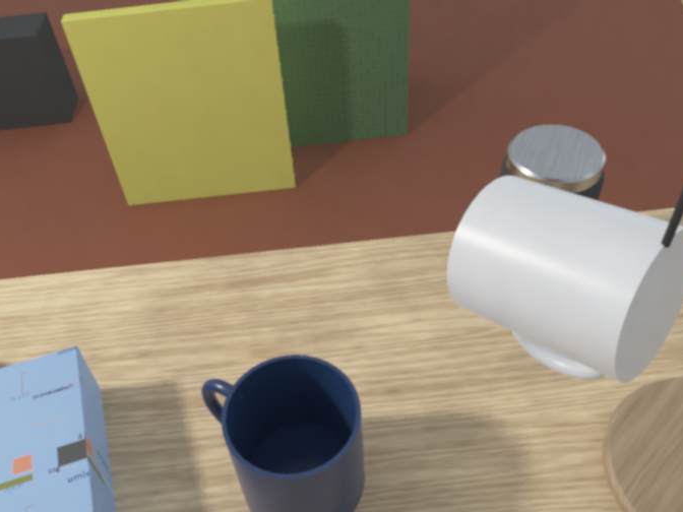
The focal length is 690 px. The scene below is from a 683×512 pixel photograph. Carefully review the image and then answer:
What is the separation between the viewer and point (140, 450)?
528mm

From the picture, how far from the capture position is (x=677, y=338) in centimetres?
57.9

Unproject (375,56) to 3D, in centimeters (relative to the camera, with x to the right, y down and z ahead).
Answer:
(10.3, -61.1, 211.4)

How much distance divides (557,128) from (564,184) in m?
0.07

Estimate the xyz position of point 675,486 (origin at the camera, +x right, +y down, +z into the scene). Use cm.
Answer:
(22.6, 15.6, 47.9)

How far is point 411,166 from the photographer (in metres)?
2.23

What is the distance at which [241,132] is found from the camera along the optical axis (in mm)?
2009

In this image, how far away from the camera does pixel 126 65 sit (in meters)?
1.81

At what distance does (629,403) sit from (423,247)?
0.750 feet

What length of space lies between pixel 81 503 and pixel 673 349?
0.46 metres

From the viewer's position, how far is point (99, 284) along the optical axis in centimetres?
65.1

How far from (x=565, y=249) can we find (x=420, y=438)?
25.9cm

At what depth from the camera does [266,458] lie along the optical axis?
515 mm

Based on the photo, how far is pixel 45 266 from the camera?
1998mm
